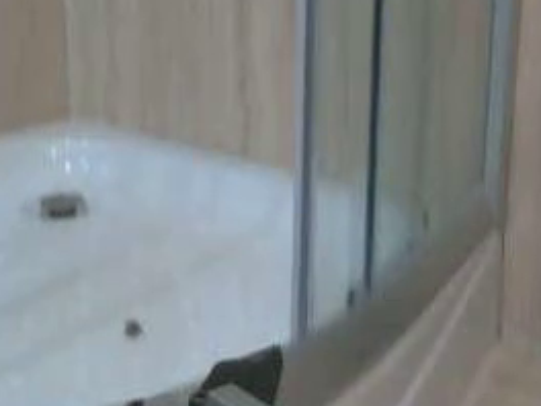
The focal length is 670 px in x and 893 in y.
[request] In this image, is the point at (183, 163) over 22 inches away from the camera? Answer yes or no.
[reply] yes
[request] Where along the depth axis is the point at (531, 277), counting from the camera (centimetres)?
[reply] about 93.2 centimetres
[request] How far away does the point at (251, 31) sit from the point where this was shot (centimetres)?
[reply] about 108.2 centimetres
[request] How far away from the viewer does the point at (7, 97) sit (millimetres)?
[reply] about 1187 millimetres
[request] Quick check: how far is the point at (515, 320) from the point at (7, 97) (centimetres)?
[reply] about 85.9 centimetres
